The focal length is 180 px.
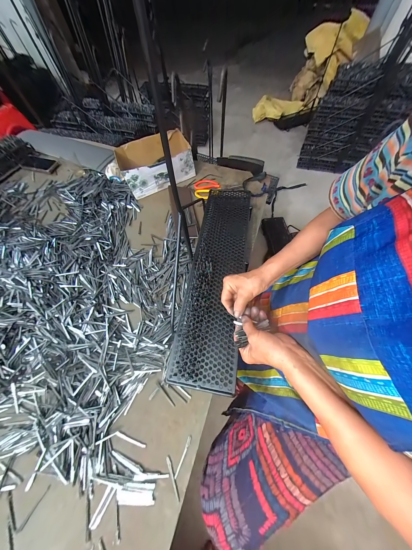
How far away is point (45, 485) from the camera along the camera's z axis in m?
0.35

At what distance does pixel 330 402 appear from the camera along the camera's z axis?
0.24 meters

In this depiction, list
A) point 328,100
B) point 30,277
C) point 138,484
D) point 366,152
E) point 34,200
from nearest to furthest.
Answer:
point 138,484 < point 30,277 < point 34,200 < point 328,100 < point 366,152

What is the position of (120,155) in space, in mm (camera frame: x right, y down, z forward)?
(-370, -517, 770)

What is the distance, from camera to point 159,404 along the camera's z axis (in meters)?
0.40

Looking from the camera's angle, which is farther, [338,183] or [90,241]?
[90,241]

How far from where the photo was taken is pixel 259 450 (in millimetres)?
333

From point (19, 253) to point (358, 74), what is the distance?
195.1 centimetres

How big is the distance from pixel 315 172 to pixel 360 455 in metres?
1.74

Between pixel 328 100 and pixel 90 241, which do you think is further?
pixel 328 100

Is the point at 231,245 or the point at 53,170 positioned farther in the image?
the point at 53,170

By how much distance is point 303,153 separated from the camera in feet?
4.64

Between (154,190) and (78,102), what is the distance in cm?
146.9

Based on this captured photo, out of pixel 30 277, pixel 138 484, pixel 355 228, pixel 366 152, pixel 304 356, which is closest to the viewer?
pixel 355 228

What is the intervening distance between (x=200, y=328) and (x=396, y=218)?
14.01 inches

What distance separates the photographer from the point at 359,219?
22.5 cm

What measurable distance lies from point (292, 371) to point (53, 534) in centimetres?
52.5

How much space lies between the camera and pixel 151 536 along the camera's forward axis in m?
0.31

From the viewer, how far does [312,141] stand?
52.51 inches

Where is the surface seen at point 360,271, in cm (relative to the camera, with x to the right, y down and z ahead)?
(17.9, -0.4, 20.5)

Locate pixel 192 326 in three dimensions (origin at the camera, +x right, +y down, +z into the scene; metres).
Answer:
(-0.032, 0.119, 0.408)

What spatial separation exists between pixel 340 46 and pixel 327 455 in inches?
85.65

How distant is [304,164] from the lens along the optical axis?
1.46m
